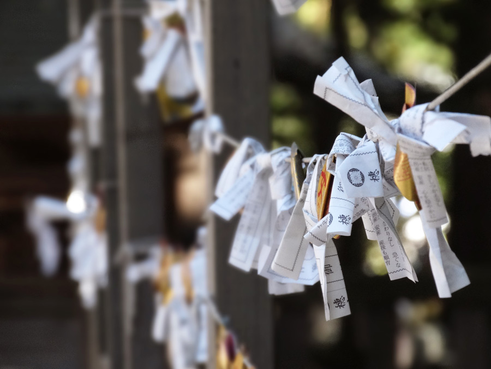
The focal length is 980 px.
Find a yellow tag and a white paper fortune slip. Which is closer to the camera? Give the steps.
Yellow tag: pixel (403, 159), depth ≈ 59.1 cm
White paper fortune slip: pixel (279, 229), depth ≈ 77.4 cm
Comparison: 59.1 < 77.4
Closer to the camera: yellow tag
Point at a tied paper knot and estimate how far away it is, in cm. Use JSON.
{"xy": [407, 165], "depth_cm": 59.0}
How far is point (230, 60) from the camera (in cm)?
108.0
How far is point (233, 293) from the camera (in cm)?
109.6
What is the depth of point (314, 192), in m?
0.669
